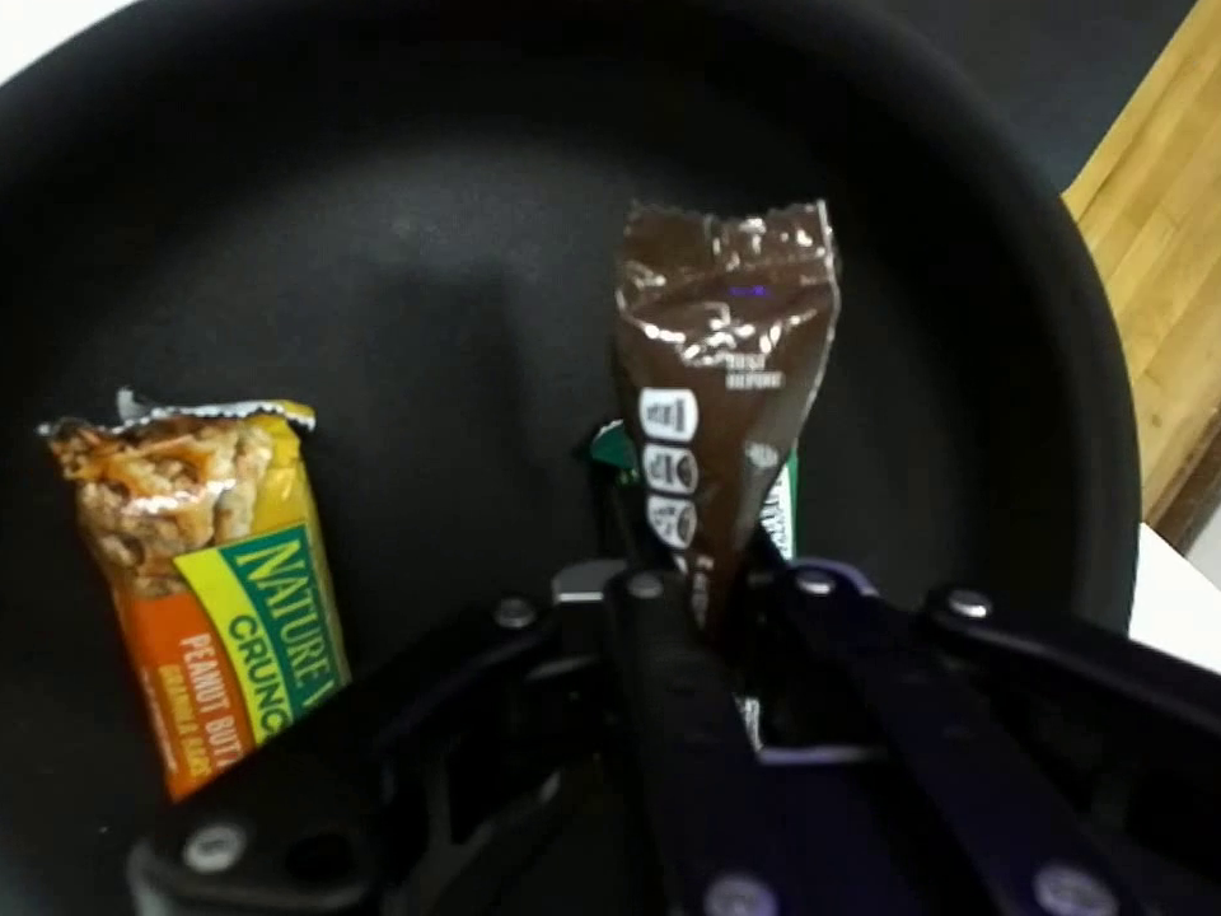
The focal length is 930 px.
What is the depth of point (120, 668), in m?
0.20
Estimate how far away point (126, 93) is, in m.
0.14
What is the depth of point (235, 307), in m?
0.19
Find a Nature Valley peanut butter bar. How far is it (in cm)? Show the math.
Pixel: (730, 290)
Edges: (724, 218), (732, 585)
Apparent size = √((732 - 724)² + (585 - 218)²) = 367 px
True size ≈ 5.5 cm
Depth = focal length × true size / apparent size = 930 × 5.5 / 367 = 13.9 cm
